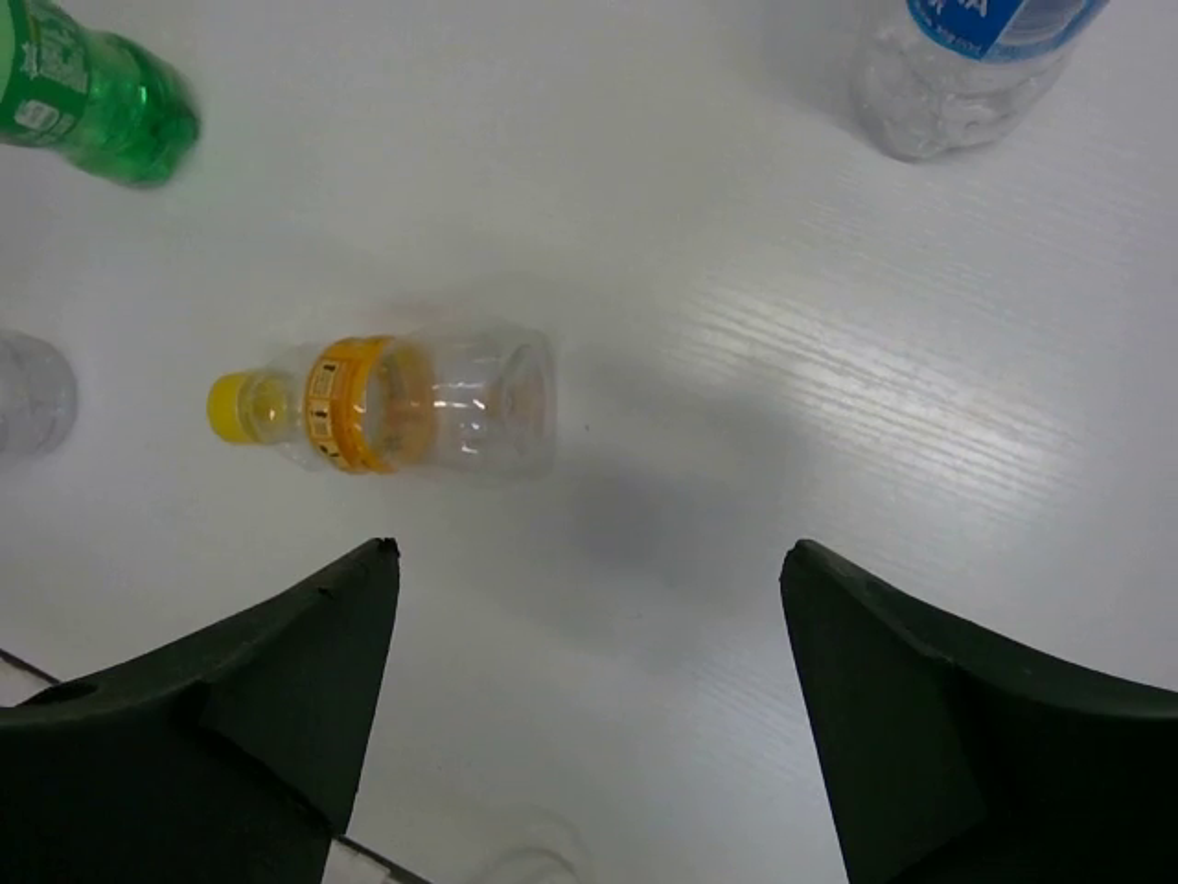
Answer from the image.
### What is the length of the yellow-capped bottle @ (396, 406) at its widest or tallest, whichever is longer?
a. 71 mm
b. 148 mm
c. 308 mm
b. 148 mm

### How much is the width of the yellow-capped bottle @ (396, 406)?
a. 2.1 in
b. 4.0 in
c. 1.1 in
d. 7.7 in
a. 2.1 in

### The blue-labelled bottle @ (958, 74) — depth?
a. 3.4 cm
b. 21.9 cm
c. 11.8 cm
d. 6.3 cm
b. 21.9 cm

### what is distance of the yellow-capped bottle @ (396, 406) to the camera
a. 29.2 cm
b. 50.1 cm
a. 29.2 cm

